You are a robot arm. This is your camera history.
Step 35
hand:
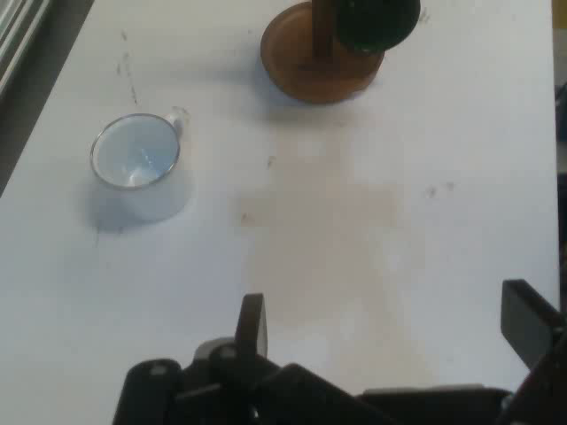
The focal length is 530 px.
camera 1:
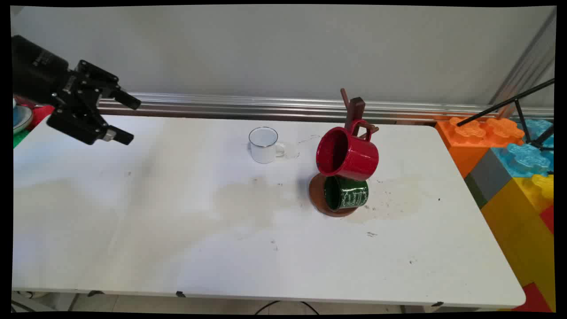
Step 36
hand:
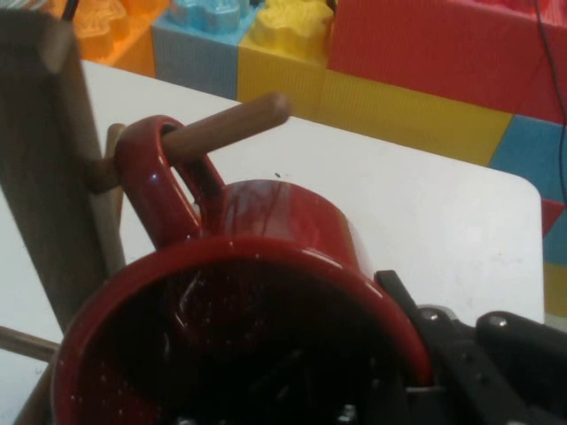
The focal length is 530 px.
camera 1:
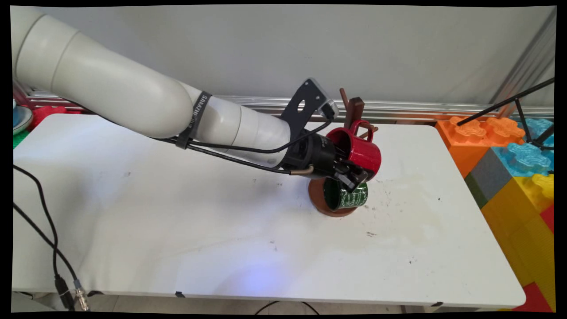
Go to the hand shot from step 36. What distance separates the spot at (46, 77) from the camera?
12 centimeters

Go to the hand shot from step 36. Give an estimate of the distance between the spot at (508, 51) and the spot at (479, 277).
42 centimeters

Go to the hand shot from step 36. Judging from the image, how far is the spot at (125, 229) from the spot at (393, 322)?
42 centimeters

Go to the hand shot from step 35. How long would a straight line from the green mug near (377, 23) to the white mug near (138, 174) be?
31 centimeters

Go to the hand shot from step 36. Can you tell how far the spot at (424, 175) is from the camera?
59 centimeters

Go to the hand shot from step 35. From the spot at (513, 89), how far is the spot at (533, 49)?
7 centimeters

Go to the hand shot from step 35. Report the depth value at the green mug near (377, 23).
58 centimeters

